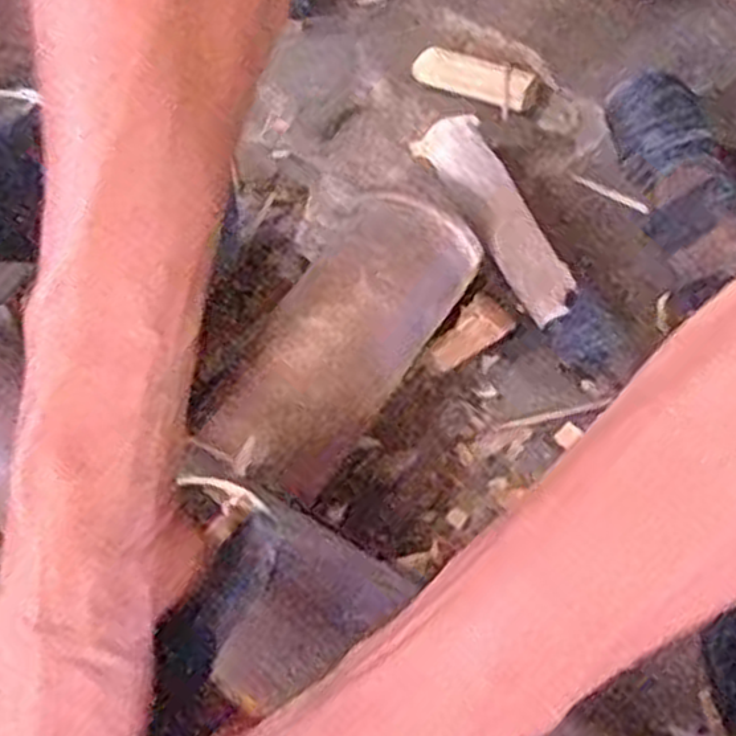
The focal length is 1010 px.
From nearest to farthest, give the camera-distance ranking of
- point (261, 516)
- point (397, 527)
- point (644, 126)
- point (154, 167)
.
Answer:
point (154, 167) → point (261, 516) → point (397, 527) → point (644, 126)

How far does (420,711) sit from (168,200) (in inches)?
5.71

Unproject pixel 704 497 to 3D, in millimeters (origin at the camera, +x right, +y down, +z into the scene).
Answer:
(78, 30, 236)

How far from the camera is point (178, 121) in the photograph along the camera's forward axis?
26.7cm

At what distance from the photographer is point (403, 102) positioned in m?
0.57

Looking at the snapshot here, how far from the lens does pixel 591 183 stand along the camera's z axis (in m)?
0.54

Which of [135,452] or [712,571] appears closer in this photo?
[712,571]

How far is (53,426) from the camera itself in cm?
26.0

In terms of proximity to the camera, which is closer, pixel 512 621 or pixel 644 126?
pixel 512 621

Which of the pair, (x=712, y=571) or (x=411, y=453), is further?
(x=411, y=453)

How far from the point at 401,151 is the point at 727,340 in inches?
13.17

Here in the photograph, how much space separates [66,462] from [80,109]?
0.303 ft

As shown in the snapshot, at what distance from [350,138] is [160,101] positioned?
0.30 m

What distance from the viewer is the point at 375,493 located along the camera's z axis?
18.17 inches

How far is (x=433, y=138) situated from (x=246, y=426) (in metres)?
0.20

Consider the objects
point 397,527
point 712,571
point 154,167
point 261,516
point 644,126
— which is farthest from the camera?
point 644,126

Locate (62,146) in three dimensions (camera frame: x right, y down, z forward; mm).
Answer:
(-81, -59, 266)

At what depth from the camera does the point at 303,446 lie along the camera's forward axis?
17.15 inches

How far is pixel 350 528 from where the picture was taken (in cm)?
45.3

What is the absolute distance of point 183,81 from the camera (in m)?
0.27

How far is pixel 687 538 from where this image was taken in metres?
0.24

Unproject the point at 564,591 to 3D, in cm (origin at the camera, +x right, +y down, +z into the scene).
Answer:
(4.6, 5.3, 24.1)

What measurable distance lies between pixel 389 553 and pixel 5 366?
179 millimetres
